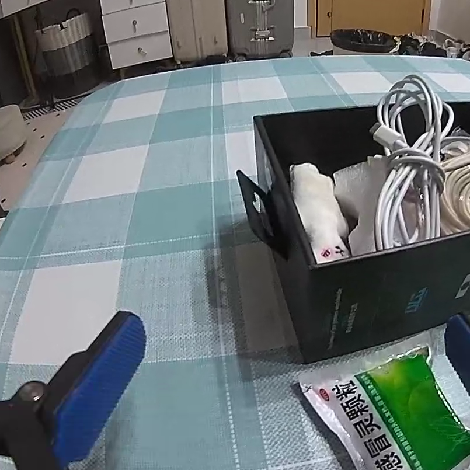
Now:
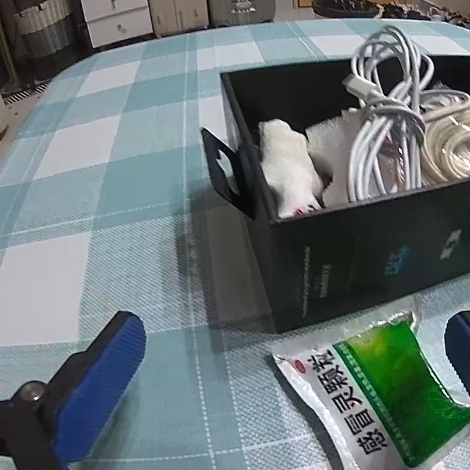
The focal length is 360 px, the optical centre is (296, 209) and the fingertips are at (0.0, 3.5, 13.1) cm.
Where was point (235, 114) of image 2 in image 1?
[269, 158]
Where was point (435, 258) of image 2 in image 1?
[451, 298]
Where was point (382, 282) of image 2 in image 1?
[402, 319]
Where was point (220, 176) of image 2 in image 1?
[256, 217]
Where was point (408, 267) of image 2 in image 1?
[427, 305]
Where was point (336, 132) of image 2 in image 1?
[362, 177]
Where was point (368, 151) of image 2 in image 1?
[393, 199]
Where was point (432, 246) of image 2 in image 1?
[449, 286]
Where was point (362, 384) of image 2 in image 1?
[381, 412]
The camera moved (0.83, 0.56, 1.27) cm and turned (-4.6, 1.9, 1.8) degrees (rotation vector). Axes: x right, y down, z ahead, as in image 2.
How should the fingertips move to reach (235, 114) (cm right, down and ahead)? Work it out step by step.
Same point in image 1: (269, 158)
Lens distortion: too large to triangulate
Depth: about 15.2 cm
Right of the camera: about -2.7 cm
Down from the camera: about -4.2 cm
From the fingertips = (right, down, depth) - fingertips = (-2.7, -4.2, 15.2) - (0.0, 3.5, 13.1) = (-2.7, -7.7, 2.1) cm
Between the fingers? no
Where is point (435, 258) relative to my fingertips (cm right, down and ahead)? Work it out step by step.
Same point in image 1: (451, 298)
Lens distortion: too large to triangulate
Depth: about 15.1 cm
Right of the camera: about 6.2 cm
Down from the camera: about 2.2 cm
From the fingertips = (right, down, depth) - fingertips = (6.2, 2.2, 15.1) - (0.0, 3.5, 13.1) = (6.2, -1.3, 2.0) cm
Between the fingers? no
